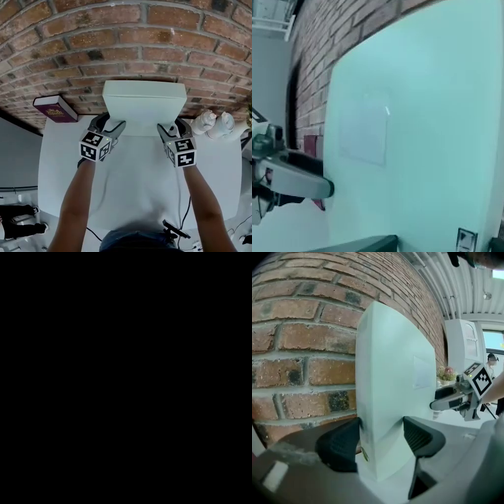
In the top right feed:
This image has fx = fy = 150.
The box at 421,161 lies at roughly 3.3 inches from the camera.
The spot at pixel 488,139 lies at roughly 2.2 inches from the camera.
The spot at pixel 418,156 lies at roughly 3.4 inches from the camera.
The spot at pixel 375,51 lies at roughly 5.5 inches from the camera.
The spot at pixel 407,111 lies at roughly 3.9 inches from the camera.
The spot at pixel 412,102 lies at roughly 3.8 inches from the camera.
